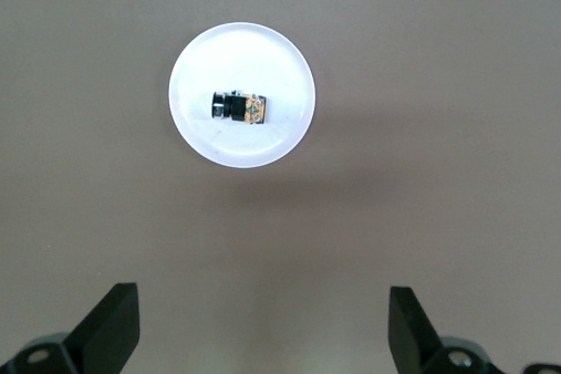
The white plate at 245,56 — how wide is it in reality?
Around 18.6 cm.
